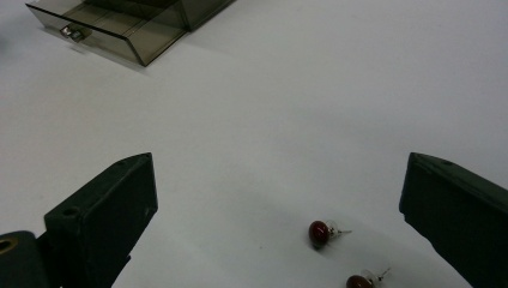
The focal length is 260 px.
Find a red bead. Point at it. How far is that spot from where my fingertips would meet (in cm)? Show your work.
Where the fingertips would meet: pixel (274, 159), depth ~ 11.2 cm
Red bead: pixel (318, 229), depth ~ 12.0 cm
Ahead = object depth - fingertip depth = 12.0 - 11.2 = 0.8 cm
Right of the fingertips ~ 2.1 cm
Down from the fingertips ~ 3.3 cm
Total distance = sqrt(ahead**2 + right**2 + down**2) = sqrt(0.8**2 + 2.1**2 + 3.3**2) = 4.0 cm
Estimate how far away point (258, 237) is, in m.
0.130
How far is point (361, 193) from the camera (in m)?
0.136
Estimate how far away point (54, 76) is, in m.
0.265
